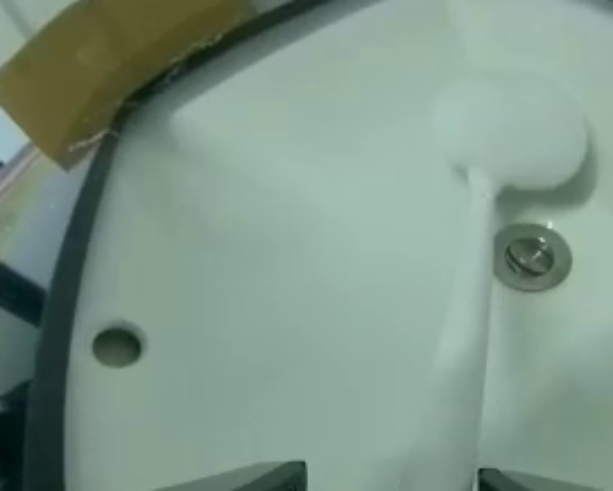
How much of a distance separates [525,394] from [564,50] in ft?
0.773

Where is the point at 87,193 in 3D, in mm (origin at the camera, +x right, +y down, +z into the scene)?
(-132, -33, 200)

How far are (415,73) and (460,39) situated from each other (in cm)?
5.7

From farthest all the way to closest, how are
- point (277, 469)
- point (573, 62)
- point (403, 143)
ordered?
point (403, 143) > point (573, 62) > point (277, 469)

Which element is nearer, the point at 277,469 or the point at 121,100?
the point at 277,469

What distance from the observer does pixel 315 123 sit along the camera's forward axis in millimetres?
306

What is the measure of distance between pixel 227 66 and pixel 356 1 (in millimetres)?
133

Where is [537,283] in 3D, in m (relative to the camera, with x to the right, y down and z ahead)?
(0.157, 0.023, 0.198)

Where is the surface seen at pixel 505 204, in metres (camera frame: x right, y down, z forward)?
(0.154, -0.036, 0.240)

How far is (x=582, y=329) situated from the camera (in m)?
0.165

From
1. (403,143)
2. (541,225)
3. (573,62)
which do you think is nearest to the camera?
(573,62)

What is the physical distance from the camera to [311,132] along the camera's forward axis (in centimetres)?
30.6

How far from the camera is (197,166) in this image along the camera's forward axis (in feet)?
0.965

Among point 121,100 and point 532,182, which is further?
point 121,100

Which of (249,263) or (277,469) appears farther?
(249,263)

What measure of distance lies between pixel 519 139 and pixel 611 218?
0.089 m

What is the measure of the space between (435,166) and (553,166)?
0.100m

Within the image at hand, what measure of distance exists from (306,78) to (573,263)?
274 mm

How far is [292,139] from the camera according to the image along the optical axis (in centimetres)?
30.7

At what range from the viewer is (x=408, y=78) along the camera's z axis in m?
0.295

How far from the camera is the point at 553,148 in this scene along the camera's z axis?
196mm

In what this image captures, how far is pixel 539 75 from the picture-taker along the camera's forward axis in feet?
0.683

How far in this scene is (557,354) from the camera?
16.6 centimetres
